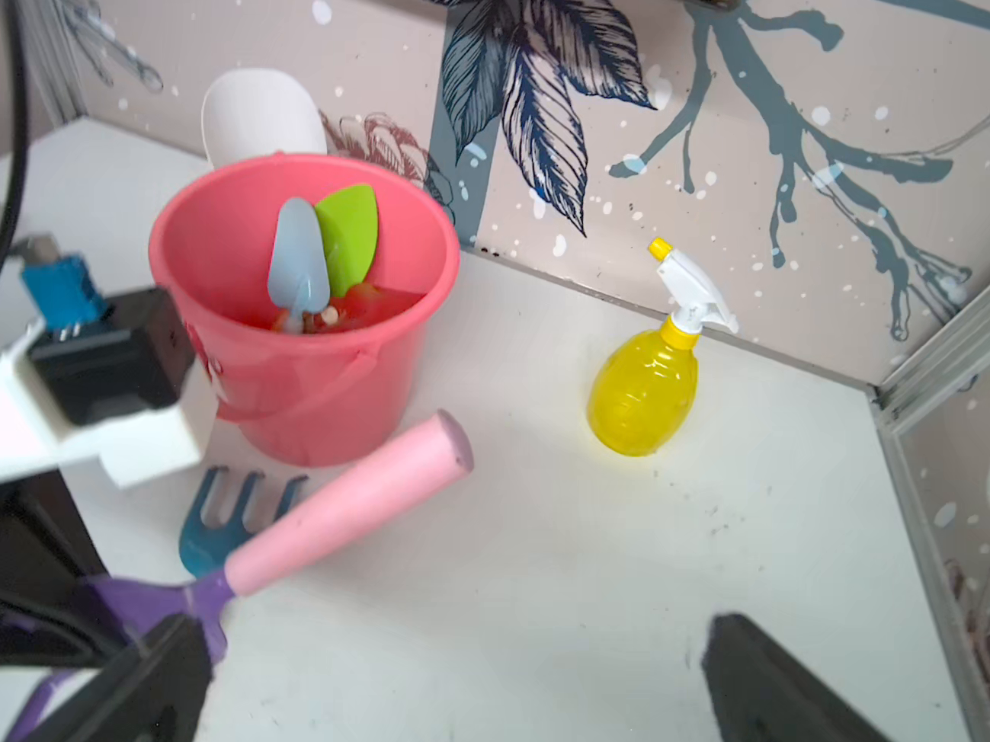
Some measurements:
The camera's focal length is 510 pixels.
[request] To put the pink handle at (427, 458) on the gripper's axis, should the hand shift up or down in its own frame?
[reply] down
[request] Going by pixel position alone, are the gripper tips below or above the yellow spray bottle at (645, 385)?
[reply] below
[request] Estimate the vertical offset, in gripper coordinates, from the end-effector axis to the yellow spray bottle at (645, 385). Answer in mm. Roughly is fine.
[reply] down by 143
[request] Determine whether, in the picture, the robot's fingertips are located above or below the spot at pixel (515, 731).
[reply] above
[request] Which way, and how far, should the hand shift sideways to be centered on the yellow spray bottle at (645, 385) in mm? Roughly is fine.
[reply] right by 163
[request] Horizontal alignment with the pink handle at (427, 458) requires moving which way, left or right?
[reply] left
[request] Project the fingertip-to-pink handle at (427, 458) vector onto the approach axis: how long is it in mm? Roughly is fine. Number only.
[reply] 84
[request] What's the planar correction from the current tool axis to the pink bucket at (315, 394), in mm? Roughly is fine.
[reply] left by 92, down by 81
